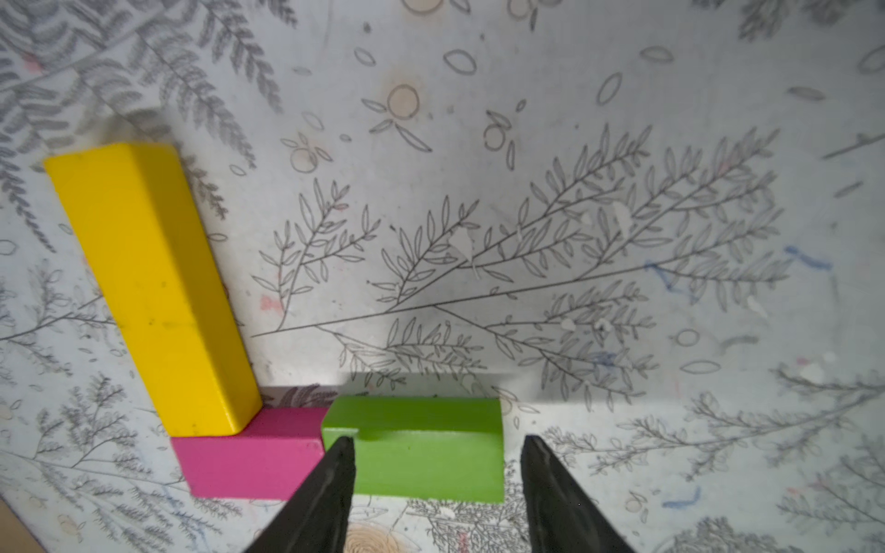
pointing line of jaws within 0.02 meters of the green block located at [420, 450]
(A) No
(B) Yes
(B) Yes
